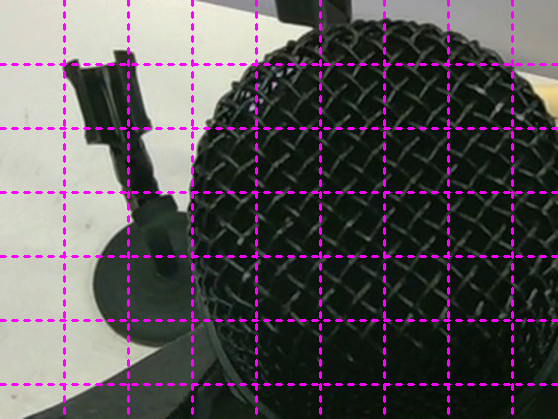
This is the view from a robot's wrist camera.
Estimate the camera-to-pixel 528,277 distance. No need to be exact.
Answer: Approx. 8 centimeters
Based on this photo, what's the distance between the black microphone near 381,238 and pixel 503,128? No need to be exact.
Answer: Approx. 2 centimeters
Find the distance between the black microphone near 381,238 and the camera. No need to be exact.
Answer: Approx. 8 centimeters
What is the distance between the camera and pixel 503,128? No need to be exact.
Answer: Approx. 9 centimeters
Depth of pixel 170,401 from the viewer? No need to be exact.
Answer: Approx. 8 centimeters
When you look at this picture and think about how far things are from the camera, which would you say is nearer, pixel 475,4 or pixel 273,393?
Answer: Pixel 273,393
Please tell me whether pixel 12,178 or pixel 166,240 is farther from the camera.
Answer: Pixel 12,178
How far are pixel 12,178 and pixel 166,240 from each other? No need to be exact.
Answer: Approx. 18 centimeters
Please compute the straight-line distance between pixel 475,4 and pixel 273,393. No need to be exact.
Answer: Approx. 67 centimeters
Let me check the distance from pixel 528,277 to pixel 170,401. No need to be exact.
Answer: Approx. 4 centimeters
